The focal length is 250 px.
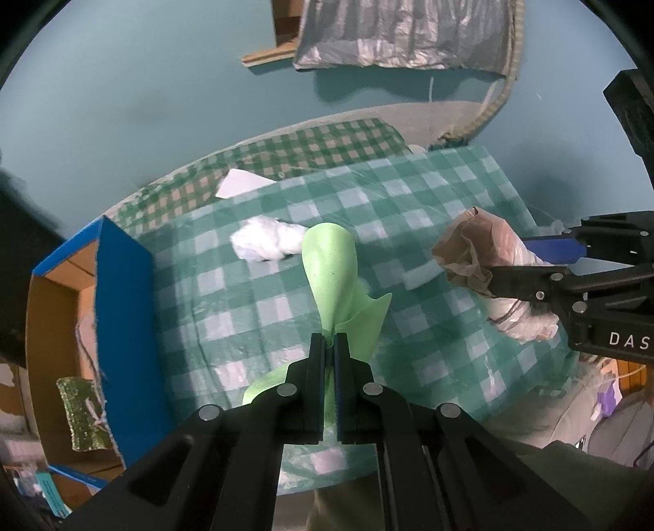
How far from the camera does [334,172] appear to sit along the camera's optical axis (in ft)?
1.150

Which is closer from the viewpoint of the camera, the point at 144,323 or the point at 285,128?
the point at 144,323

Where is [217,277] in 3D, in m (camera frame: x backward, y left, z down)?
(-0.295, 0.136, 0.004)

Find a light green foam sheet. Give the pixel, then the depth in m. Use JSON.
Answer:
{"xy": [333, 277], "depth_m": 0.143}

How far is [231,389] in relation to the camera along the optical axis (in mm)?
246

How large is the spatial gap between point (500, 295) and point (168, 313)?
34.7 cm

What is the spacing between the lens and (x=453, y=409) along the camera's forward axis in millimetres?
64

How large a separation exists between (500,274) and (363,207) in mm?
235

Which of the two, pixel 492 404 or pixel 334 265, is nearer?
pixel 334 265

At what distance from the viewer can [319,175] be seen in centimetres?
35.0

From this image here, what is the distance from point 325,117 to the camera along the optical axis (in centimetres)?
81.0

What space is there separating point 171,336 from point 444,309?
0.339 meters

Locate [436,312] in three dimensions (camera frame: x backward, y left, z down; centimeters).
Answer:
(-27.3, -13.1, 4.5)

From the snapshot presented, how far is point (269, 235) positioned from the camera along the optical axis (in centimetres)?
26.5

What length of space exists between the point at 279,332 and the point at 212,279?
11.1 centimetres

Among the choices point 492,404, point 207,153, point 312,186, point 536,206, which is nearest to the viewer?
point 492,404

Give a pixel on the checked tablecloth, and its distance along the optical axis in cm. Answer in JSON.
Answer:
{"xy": [409, 212], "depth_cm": 32.4}

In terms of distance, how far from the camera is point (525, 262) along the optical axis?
0.373 ft

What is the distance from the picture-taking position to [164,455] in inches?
1.72
